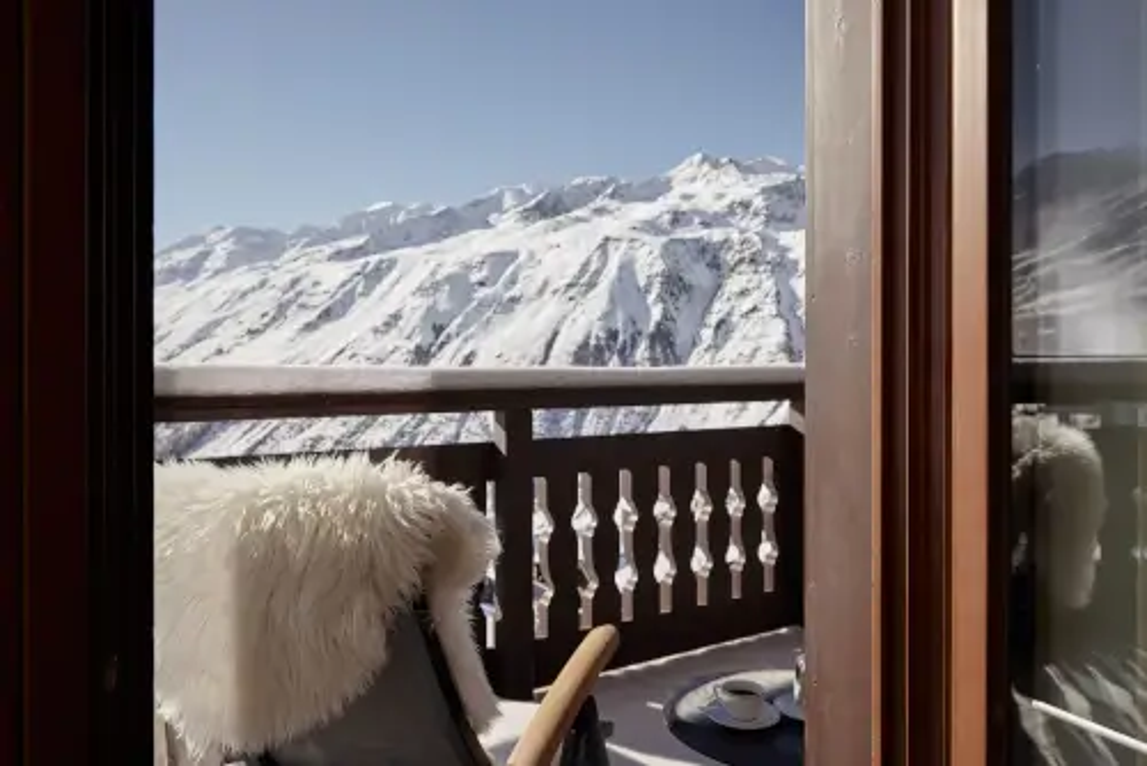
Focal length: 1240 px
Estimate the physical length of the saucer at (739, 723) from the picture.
Approx. 0.17 m.
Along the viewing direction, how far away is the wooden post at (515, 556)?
Approx. 3.74 m.
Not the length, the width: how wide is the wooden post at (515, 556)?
Approx. 0.10 m.
